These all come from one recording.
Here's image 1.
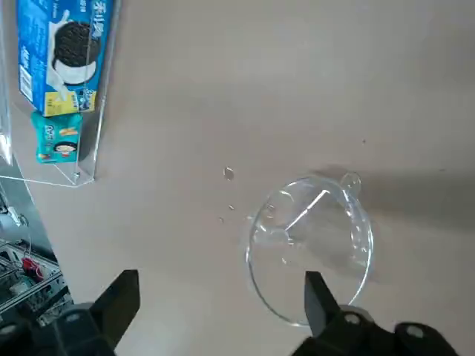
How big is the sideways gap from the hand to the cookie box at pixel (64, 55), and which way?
left: 181 mm
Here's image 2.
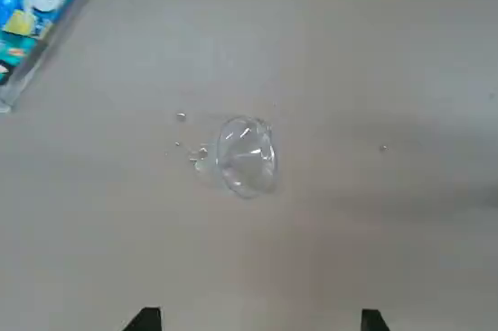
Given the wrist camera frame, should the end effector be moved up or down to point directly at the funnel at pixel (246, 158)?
up
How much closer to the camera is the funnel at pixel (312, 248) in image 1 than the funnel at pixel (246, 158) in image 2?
239 mm
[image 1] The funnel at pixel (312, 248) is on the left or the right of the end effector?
right
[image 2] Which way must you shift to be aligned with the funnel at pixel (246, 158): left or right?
left
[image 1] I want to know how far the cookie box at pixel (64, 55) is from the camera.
305 mm
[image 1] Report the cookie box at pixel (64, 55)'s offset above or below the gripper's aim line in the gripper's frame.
up: 166 mm
